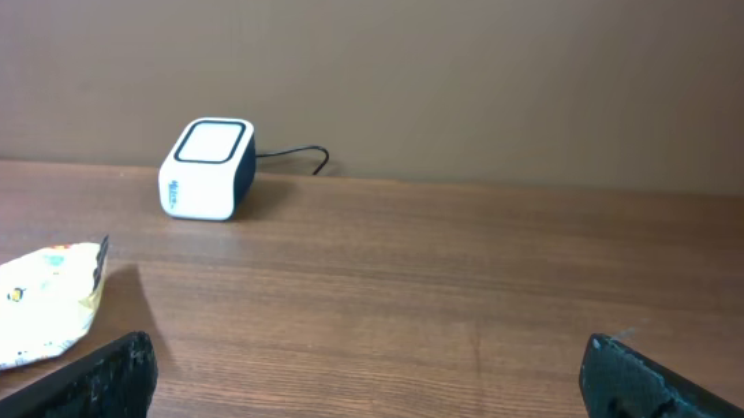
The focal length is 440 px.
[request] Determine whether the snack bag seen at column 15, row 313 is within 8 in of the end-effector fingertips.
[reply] nope
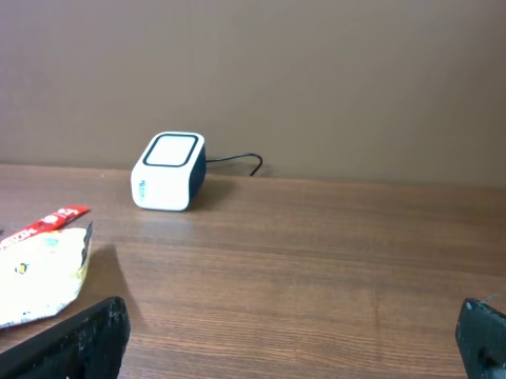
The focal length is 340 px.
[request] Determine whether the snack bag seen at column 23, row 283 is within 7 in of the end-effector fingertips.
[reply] nope
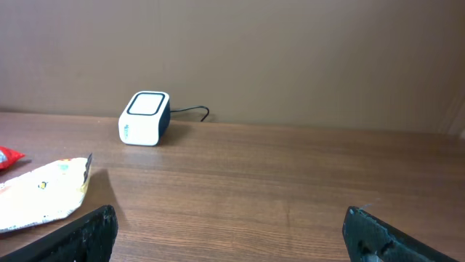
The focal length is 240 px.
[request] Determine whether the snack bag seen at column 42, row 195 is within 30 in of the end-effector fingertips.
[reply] yep
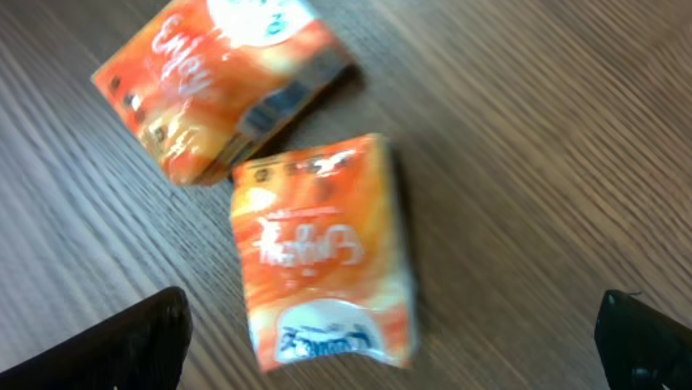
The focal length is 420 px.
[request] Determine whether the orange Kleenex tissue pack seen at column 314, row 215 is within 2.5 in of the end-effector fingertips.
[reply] yep
